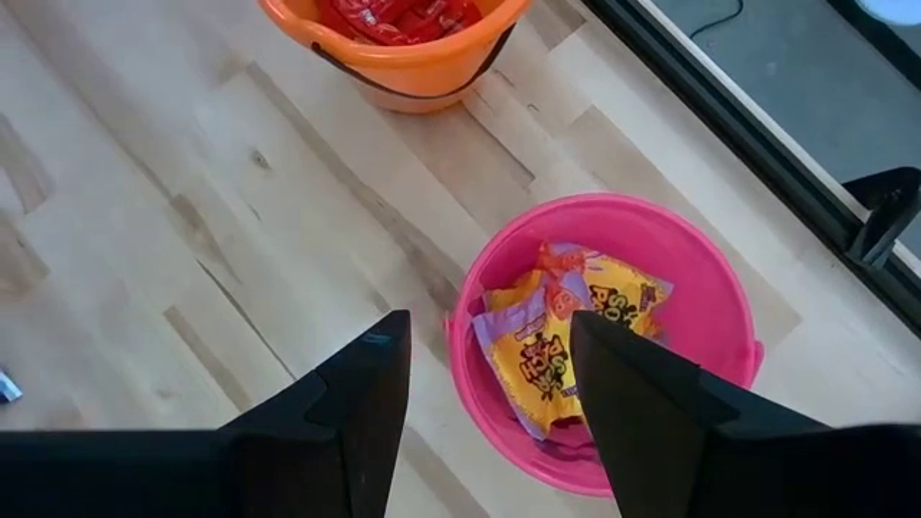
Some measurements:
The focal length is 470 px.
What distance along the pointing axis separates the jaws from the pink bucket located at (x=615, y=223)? 0.148 metres or so.
